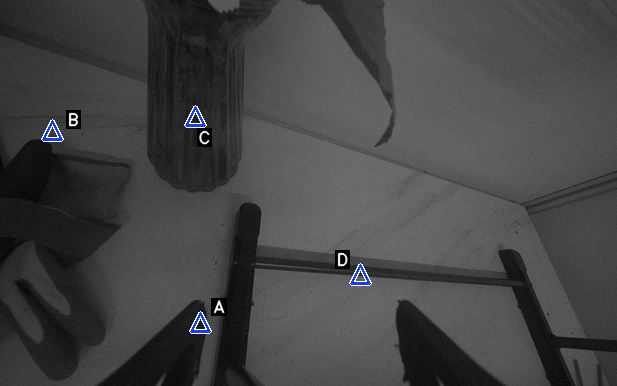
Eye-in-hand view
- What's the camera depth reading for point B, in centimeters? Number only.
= 23.7
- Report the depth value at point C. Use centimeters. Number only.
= 18.2
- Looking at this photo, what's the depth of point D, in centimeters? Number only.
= 31.5
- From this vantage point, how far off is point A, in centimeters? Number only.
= 8.7
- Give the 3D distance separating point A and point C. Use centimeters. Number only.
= 15.2
